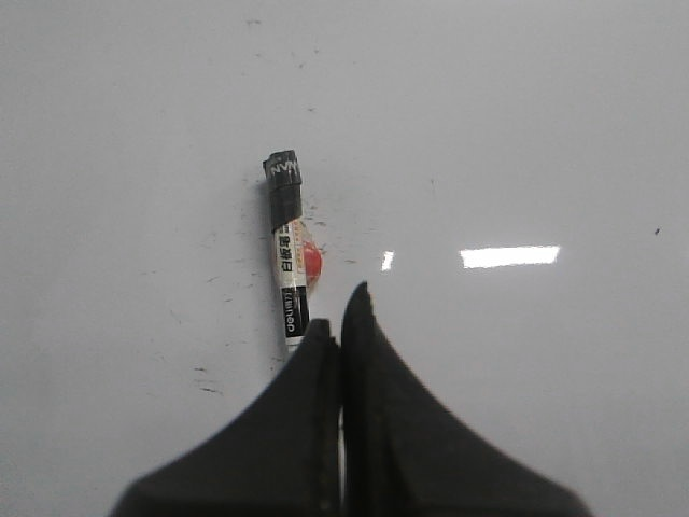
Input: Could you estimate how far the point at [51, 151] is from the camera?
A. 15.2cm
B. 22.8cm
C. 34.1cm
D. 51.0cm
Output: C
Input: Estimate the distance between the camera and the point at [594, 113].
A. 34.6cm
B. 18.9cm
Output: A
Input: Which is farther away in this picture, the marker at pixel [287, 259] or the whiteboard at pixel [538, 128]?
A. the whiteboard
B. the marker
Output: A
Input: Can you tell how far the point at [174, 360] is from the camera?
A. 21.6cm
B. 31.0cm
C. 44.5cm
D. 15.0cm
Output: B
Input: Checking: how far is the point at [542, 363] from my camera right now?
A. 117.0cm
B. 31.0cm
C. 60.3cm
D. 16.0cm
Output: B
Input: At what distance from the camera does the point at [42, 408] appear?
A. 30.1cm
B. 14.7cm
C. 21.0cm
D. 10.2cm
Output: A
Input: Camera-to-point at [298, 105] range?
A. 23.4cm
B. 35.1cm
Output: B
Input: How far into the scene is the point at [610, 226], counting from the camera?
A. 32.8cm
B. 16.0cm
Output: A
